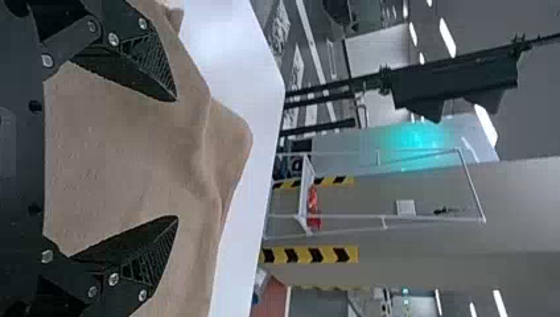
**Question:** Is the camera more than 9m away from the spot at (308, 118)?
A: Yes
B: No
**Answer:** B

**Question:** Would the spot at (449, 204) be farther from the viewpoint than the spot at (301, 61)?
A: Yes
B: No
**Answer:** B

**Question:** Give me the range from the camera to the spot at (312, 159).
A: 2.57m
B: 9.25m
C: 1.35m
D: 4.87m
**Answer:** A

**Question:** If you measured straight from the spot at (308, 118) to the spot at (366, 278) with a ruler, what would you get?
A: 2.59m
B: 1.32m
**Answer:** A

